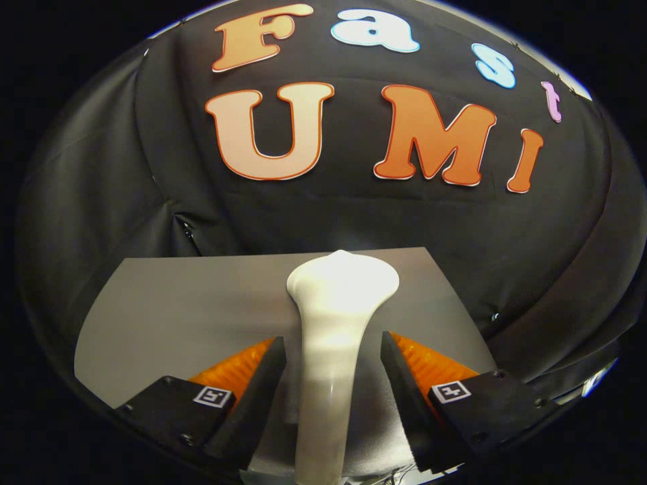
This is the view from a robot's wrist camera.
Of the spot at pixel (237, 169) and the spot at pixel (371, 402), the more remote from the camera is the spot at pixel (237, 169).
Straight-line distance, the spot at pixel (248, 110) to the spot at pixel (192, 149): 9.6 in.
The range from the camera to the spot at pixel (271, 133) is 20.2 in.
